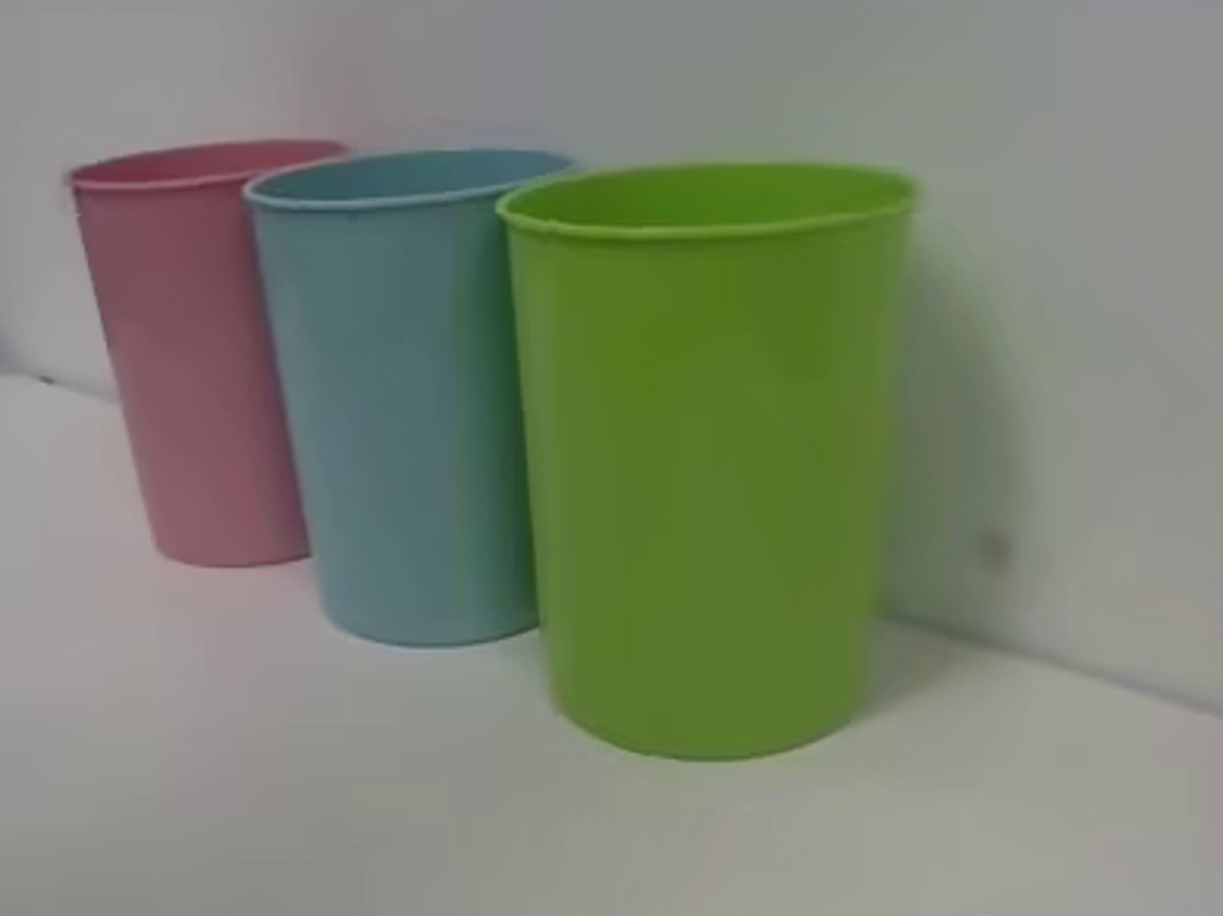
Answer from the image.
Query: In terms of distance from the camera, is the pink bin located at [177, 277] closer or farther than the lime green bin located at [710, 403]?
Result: farther
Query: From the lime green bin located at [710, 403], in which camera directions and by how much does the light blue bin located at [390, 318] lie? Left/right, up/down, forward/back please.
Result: left by 12.4 centimeters / up by 5.6 centimeters / forward by 10.2 centimeters
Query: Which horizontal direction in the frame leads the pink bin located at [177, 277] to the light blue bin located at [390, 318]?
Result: right
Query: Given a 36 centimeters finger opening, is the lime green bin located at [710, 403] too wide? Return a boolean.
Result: false
